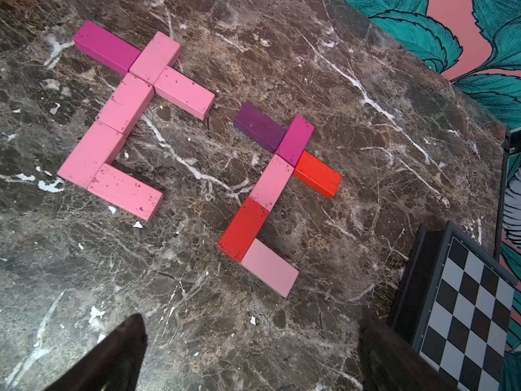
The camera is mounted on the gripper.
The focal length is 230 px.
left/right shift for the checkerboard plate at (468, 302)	26.3 centimetres to the right
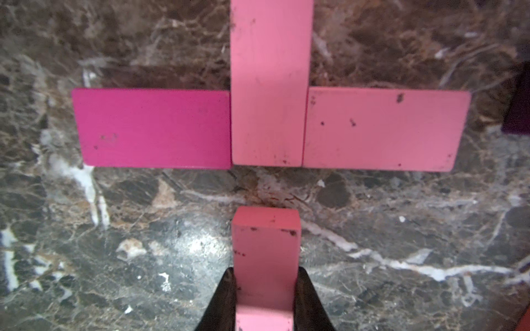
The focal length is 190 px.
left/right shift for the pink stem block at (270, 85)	0.2 centimetres to the right
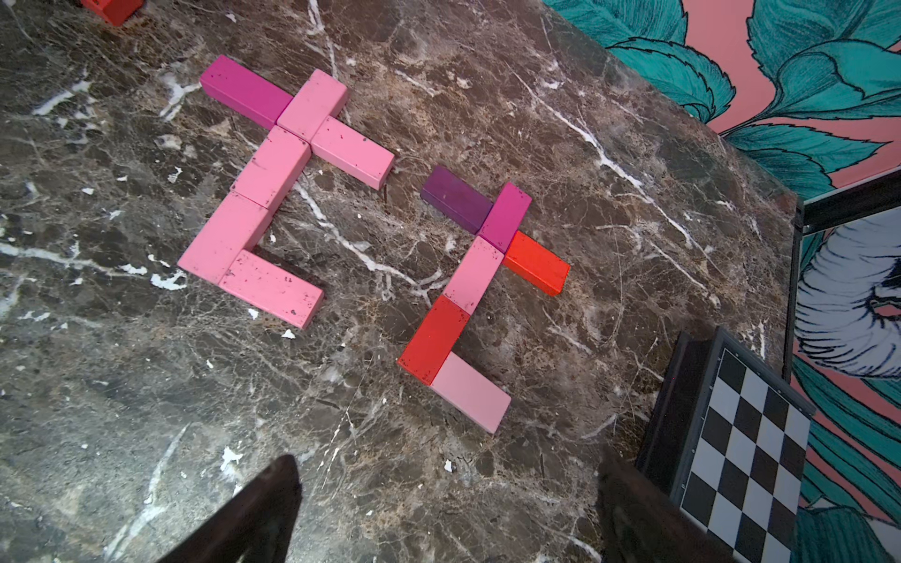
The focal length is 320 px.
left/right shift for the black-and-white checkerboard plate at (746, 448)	25.9 centimetres to the right
